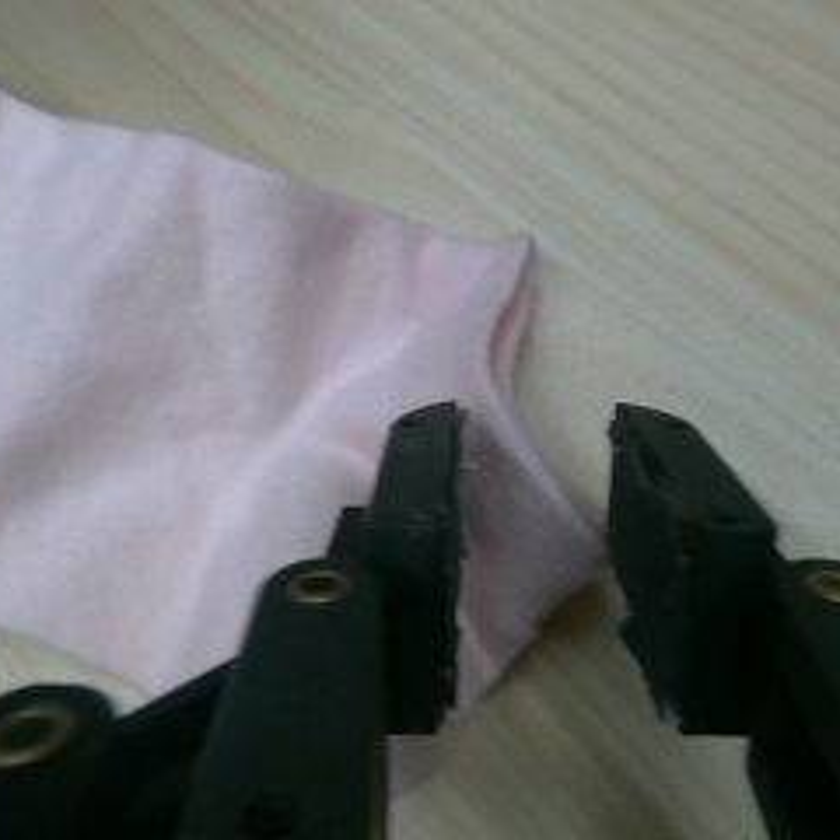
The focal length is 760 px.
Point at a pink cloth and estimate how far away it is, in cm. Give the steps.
Pixel: (89, 341)
Edges: (48, 638), (217, 155)
Span in the image = sqrt((217 - 48)**2 + (638 - 155)**2) = 512 px
Actual span ~ 7.4 cm
Depth = focal length * actual span / span in the image = 760 * 7.4 / 512 = 11.0 cm
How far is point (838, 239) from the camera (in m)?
0.135
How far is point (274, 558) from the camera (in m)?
0.098
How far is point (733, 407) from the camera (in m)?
0.126
